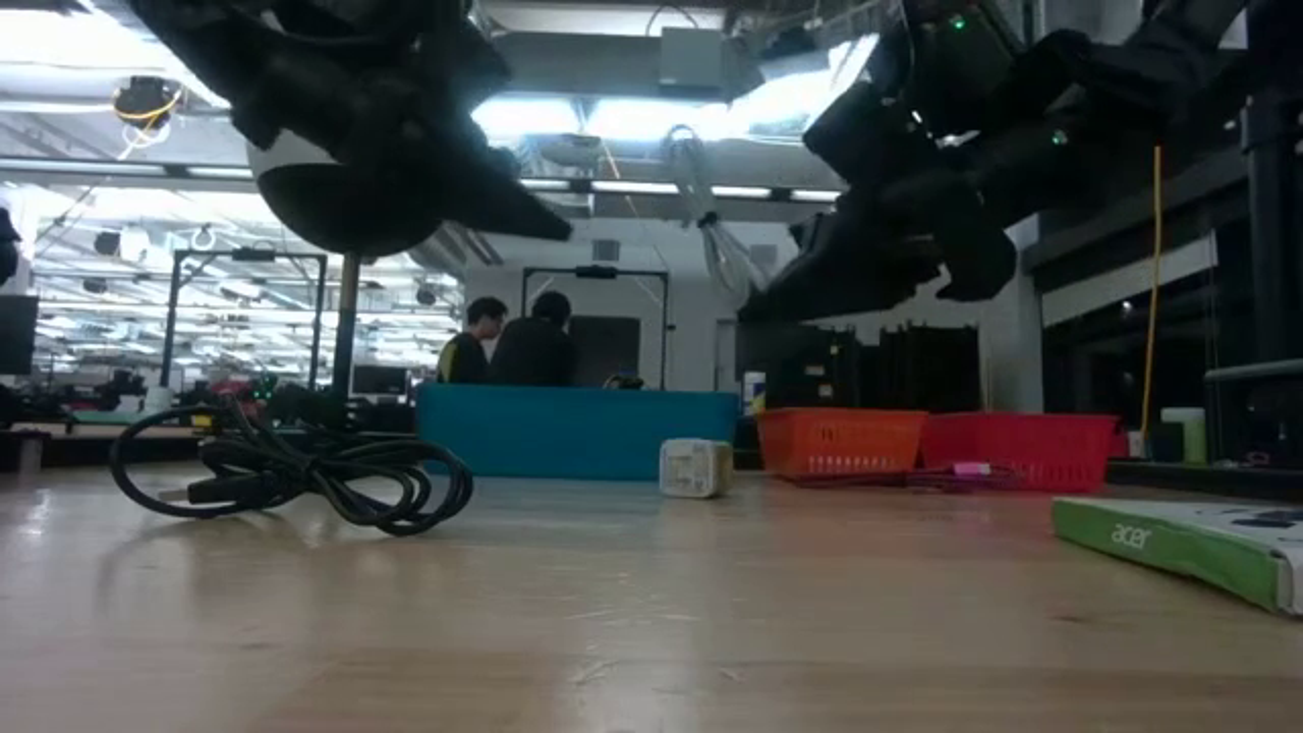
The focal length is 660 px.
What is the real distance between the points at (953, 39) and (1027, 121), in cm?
6.1
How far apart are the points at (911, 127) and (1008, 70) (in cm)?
7.2
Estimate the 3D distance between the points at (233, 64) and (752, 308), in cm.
34.8
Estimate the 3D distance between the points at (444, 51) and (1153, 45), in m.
0.391
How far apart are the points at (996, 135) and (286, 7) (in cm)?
42.3
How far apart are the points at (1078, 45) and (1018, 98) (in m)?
0.037
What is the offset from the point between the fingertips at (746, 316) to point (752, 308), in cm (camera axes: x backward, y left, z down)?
0.5, -0.3, -0.4
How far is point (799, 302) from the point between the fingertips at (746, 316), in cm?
3.0
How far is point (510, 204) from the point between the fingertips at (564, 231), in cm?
3.8
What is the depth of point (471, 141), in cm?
38.1
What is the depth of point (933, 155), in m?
0.360
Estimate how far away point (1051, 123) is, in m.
0.365
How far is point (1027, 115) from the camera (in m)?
0.374
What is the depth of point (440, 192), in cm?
38.0
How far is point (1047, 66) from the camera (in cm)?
37.0
